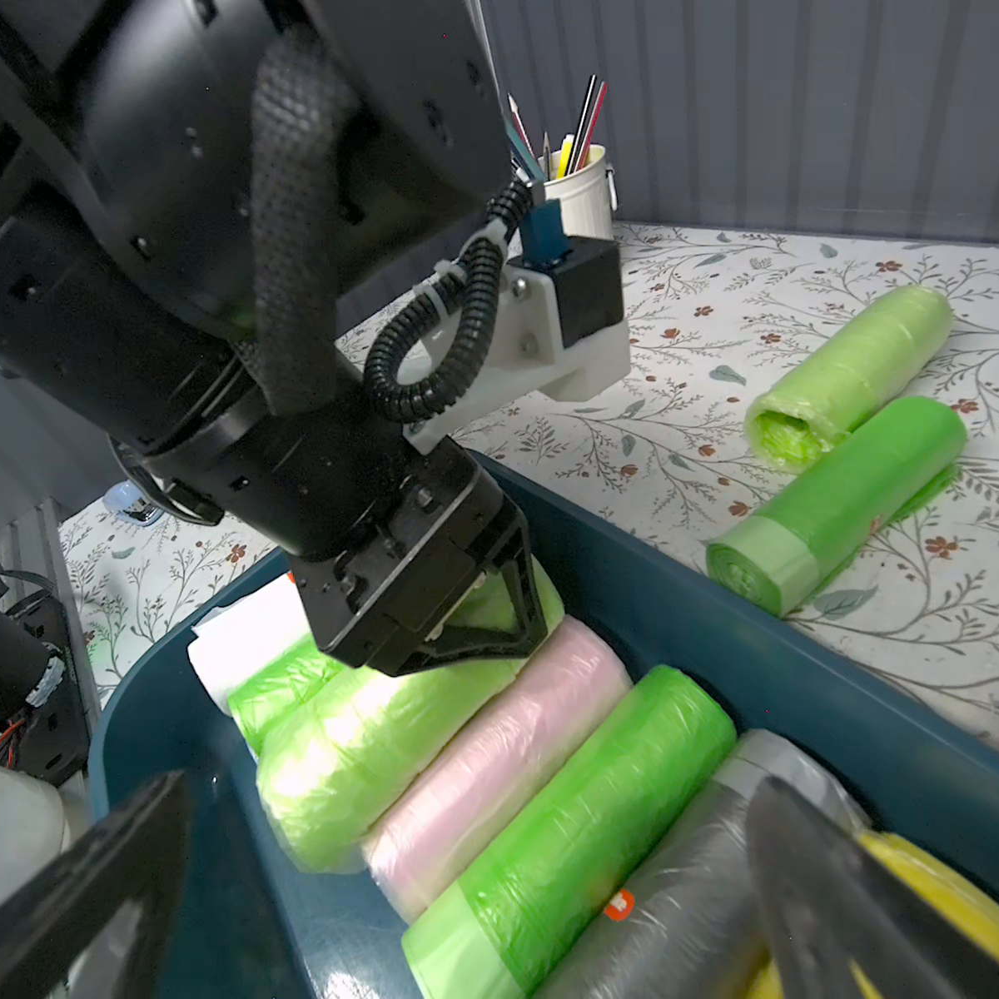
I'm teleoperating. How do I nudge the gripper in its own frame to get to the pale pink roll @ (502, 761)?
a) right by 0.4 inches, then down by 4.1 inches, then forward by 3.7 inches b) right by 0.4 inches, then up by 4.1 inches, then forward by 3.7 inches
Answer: a)
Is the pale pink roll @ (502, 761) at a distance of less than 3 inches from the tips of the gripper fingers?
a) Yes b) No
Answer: b)
